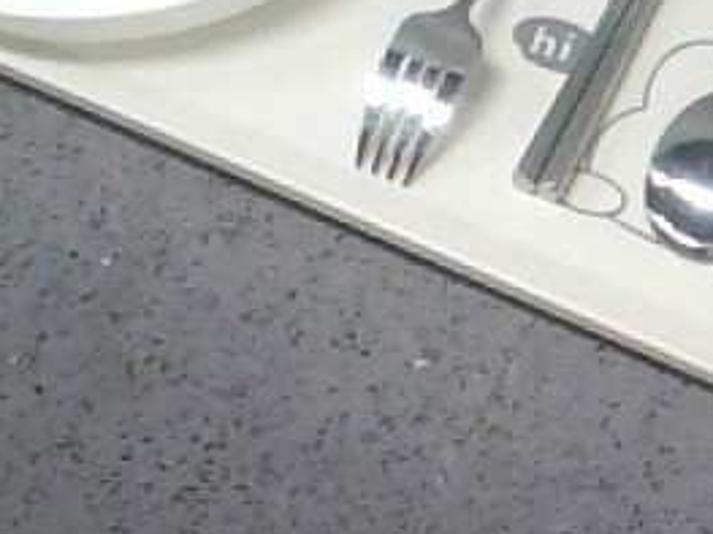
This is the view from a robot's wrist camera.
Q: Checking: how far is point (516, 288) from my camera right now? Round it. Answer in a sentence.
A: From where the picture was taken, point (516, 288) is about 13 inches away.
Q: How far is point (101, 98) from me, looking through this camera? Round it. Answer in a sentence.
A: In camera coordinates, point (101, 98) has a depth of 15 inches.
Q: Checking: how far is point (223, 456) from point (101, 98)? Round it. Answer in a sentence.
A: A straight line from point (223, 456) to point (101, 98) would be 4 inches long.
Q: Kindly provide the distance between point (516, 288) and point (71, 139). Round it. Answer in a sentence.
A: Between point (516, 288) and point (71, 139), the distance is 5 inches.
Q: What's the as-the-crow-flies distance from point (559, 451) to point (283, 44)? Round it. Answer in a sentence.
A: The vector from point (559, 451) to point (283, 44) has a length of 6 inches.
